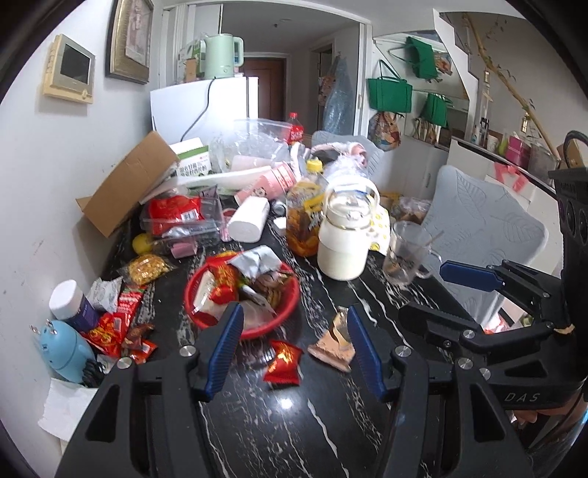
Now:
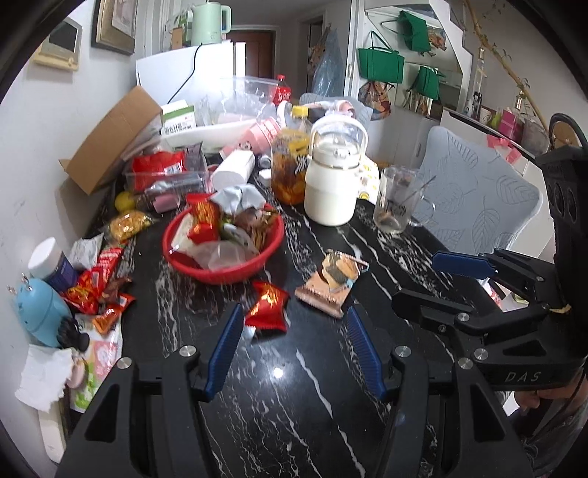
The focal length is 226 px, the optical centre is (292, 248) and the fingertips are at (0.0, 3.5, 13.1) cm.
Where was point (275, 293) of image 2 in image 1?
[290, 351]
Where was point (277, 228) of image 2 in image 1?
[292, 290]
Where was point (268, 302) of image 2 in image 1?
[284, 360]
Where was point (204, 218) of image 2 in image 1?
[225, 282]
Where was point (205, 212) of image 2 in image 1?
[225, 275]
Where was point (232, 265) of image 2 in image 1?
[250, 325]
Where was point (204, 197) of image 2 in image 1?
[224, 259]
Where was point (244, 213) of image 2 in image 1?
[261, 276]
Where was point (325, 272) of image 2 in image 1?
[336, 330]
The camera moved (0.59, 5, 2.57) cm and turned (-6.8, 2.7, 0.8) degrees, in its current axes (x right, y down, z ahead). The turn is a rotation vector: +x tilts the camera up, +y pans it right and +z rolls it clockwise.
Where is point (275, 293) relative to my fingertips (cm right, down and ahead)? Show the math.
Same point in image 1: (290, 351)
Lens distortion: too large to triangulate
Depth: about 26.5 cm
Right of the camera = (x - centre x) * depth / focal length = (275 - 292) * 26.5 / 226 = -2.0 cm
Down from the camera = (y - centre y) * depth / focal length = (293 - 248) * 26.5 / 226 = 5.3 cm
From the fingertips = (right, down, depth) - fingertips = (-2.0, 5.3, 26.5) - (0.0, 3.5, 13.1) = (-2.0, 1.8, 13.4) cm
Between the fingers? no
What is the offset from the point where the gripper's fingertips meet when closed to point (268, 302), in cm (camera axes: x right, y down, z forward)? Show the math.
Same point in image 1: (284, 360)
Lens distortion: too large to triangulate
Depth: about 25.3 cm
Right of the camera = (x - centre x) * depth / focal length = (268 - 292) * 25.3 / 226 = -2.7 cm
Down from the camera = (y - centre y) * depth / focal length = (302 - 248) * 25.3 / 226 = 6.0 cm
From the fingertips = (right, down, depth) - fingertips = (-2.7, 6.0, 25.3) - (0.0, 3.5, 13.1) = (-2.7, 2.5, 12.2) cm
Between the fingers? no
